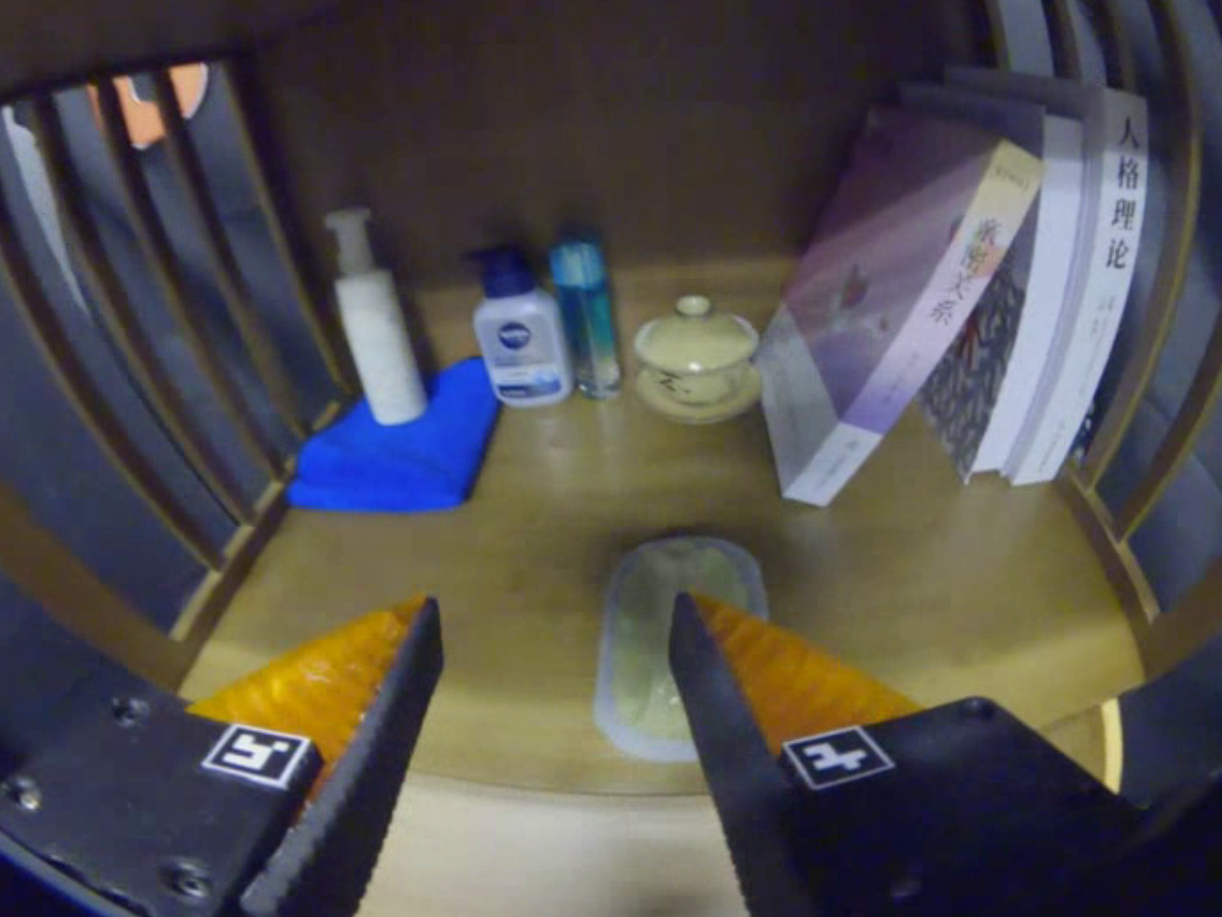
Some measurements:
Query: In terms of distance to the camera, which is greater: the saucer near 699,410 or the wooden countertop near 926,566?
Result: saucer
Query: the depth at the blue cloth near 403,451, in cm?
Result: 36.8
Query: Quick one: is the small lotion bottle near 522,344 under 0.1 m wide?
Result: Yep.
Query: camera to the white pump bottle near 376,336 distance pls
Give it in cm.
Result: 39.1
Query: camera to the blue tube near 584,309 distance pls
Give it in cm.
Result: 38.1
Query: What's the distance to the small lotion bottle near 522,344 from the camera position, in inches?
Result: 15.4
